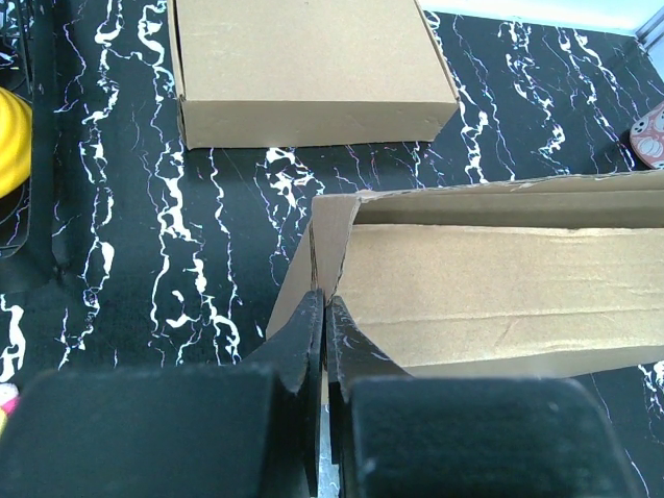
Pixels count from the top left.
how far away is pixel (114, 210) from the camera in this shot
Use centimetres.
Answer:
33.3 cm from the camera.
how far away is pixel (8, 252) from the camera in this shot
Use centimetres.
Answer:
30.3 cm from the camera.
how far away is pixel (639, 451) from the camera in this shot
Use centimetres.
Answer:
35.4 cm from the camera.
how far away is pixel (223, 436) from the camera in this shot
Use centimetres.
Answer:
3.1 cm from the camera.
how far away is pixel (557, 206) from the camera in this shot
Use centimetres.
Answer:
19.1 cm from the camera.
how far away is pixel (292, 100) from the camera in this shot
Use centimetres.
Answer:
34.7 cm from the camera.
